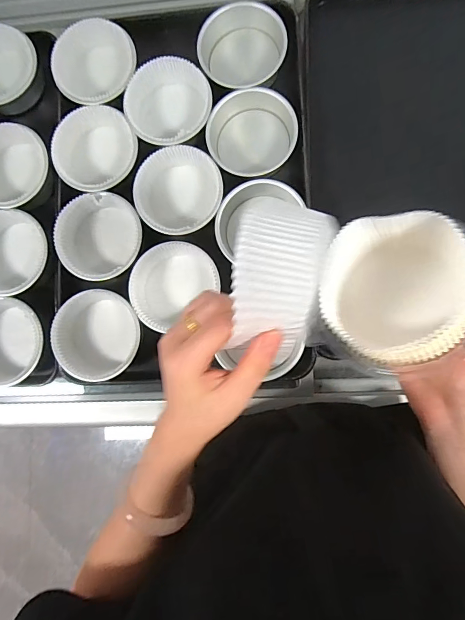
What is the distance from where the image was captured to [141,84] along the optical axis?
2.064ft

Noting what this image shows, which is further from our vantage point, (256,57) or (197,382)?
(256,57)

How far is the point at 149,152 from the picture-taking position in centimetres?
61.2

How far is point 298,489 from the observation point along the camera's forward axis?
299mm

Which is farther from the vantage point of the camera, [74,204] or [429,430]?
[74,204]

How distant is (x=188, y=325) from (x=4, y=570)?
1.638m

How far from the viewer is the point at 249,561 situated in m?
0.244

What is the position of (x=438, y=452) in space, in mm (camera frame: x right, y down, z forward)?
(201, 139, 384)

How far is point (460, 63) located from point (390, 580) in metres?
0.716

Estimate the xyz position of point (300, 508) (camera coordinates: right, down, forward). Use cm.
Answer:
(4.8, 13.9, 27.9)

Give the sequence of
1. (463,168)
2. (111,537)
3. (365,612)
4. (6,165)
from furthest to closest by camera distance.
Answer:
1. (6,165)
2. (463,168)
3. (111,537)
4. (365,612)

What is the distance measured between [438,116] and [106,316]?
24.25 inches

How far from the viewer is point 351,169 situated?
63.5 cm

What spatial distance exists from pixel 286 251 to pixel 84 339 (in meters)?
0.469

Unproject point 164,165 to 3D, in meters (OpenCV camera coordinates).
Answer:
(-0.108, -0.228, 0.617)

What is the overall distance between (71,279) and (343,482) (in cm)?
52.1

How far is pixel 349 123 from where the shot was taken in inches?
24.72

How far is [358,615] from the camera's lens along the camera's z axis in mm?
203

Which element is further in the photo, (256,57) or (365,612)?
(256,57)

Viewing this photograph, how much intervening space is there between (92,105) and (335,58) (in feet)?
1.296

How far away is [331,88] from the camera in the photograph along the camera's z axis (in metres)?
0.620

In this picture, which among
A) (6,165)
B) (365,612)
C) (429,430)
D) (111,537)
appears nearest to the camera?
(365,612)

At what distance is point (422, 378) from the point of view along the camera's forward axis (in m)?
0.399
